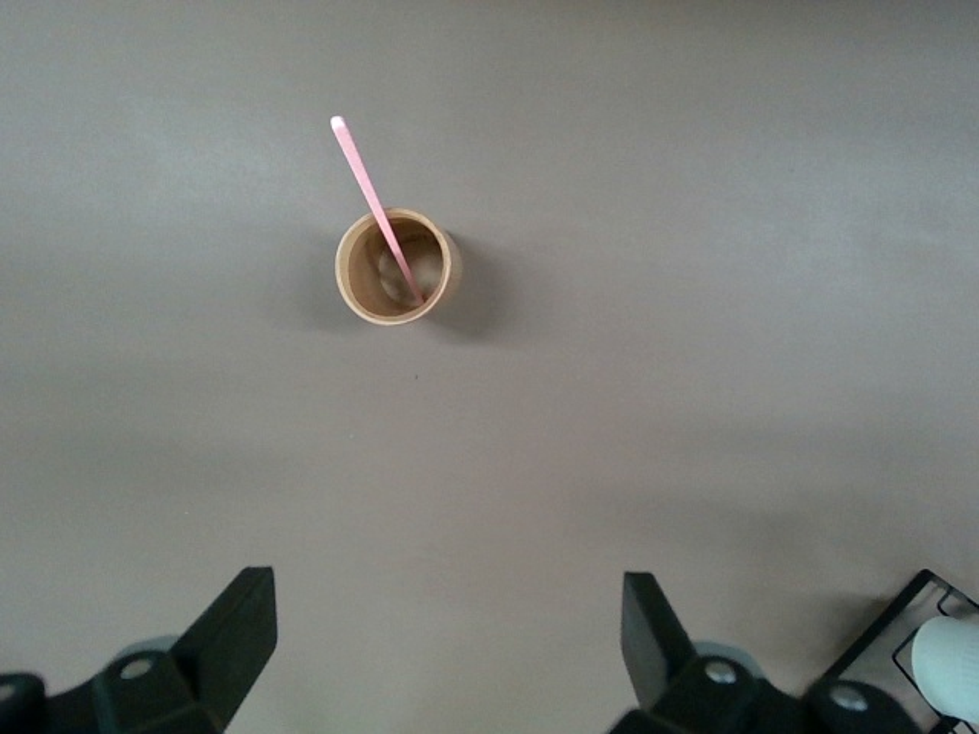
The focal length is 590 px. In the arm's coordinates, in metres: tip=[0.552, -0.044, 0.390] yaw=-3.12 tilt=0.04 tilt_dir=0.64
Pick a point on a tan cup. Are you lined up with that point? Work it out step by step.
Tan cup: pixel (372, 283)
Where the gripper would land: (490, 374)
Gap right in the image ≈ -0.096 m
Gap up in the image ≈ 0.086 m
Image right, in the arm's axes = (cos(yaw), sin(yaw)) = (cos(-3.12), sin(-3.12)) = (-1.000, -0.022)
Image up, in the arm's axes = (-sin(yaw), cos(yaw)) = (0.022, -1.000)
Move = gap right × image right + gap up × image up = -0.096 × (-1.000, -0.022) + 0.086 × (0.022, -1.000) = (0.098, -0.084) m
New position = tip + move = (0.552, -0.044) + (0.098, -0.084) = (0.650, -0.128) m
Distance to move = √(0.098² + (-0.084)²) = 0.129 m
Lined up (within 0.02 m)? 0.129 ≥ 0.02, so no
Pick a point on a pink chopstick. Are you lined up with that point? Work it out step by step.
Pink chopstick: pixel (341, 130)
Where the gripper would land: (490, 374)
Gap right in the image ≈ -0.077 m
Gap up in the image ≈ 0.171 m
Image right, in the arm's axes = (cos(yaw), sin(yaw)) = (cos(-3.12), sin(-3.12)) = (-1.000, -0.022)
Image up, in the arm's axes = (-sin(yaw), cos(yaw)) = (0.022, -1.000)
Move = gap right × image right + gap up × image up = -0.077 × (-1.000, -0.022) + 0.171 × (0.022, -1.000) = (0.081, -0.169) m
New position = tip + move = (0.552, -0.044) + (0.081, -0.169) = (0.633, -0.213) m
Distance to move = √(0.081² + (-0.169)²) = 0.187 m
Lined up (within 0.02 m)? 0.187 ≥ 0.02, so no
